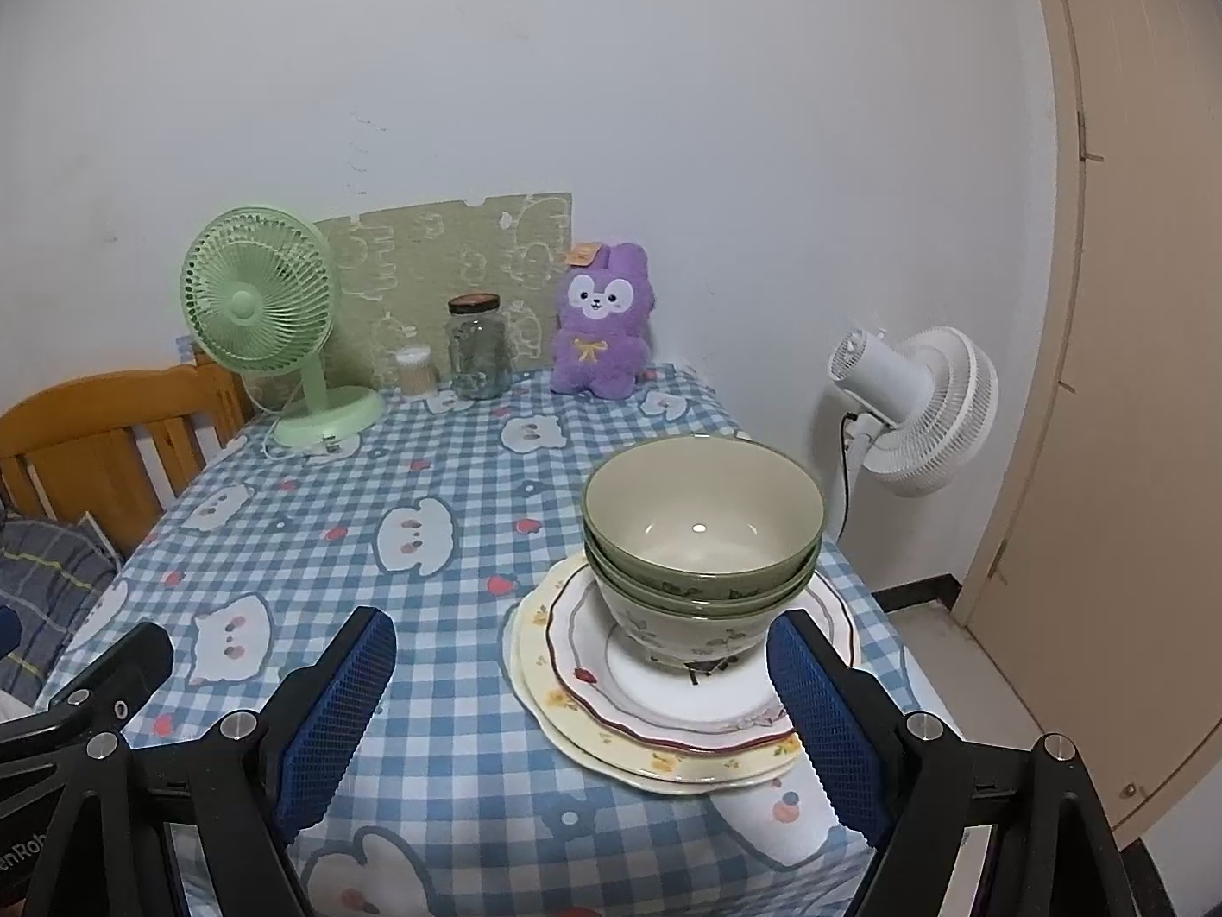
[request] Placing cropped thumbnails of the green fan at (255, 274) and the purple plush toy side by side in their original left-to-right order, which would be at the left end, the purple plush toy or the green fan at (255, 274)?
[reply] The green fan.
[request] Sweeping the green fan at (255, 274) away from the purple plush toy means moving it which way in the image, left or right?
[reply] Left.
